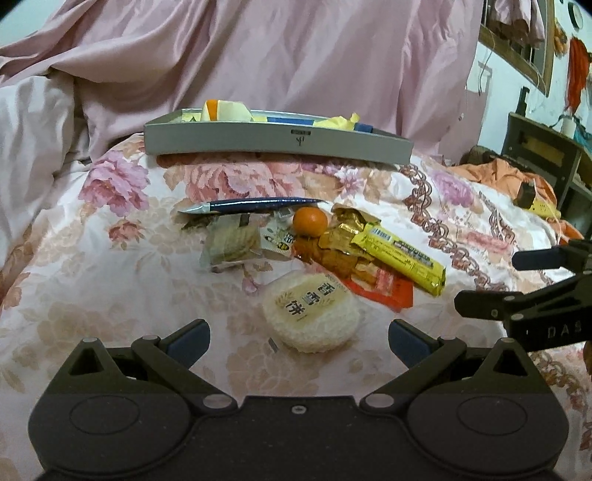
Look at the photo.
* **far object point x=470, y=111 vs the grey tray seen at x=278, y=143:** Point x=470, y=111
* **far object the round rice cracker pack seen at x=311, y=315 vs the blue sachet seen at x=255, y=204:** The blue sachet
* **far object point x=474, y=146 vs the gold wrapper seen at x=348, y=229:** Point x=474, y=146
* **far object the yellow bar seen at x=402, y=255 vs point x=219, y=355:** The yellow bar seen at x=402, y=255
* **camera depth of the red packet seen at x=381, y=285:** 25.4 cm
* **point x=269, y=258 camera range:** 26.5 cm
